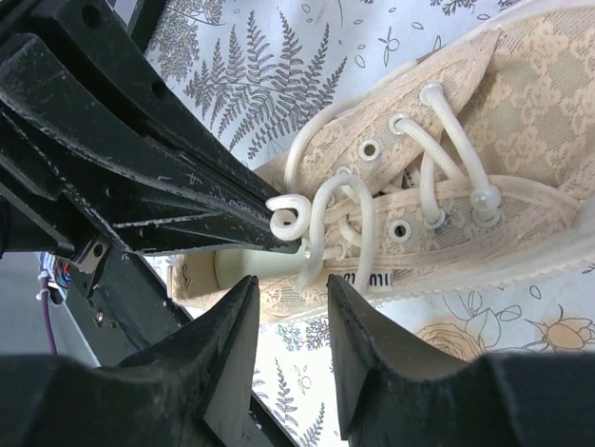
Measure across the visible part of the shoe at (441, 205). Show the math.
Physical size ≈ 8.9 cm
Edges: (417, 61), (455, 288)
Apparent size = √((455 − 417)² + (288 − 61)²) = 230 px
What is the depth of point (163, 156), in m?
0.15
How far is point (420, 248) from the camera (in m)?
0.15
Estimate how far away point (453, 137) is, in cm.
14.2
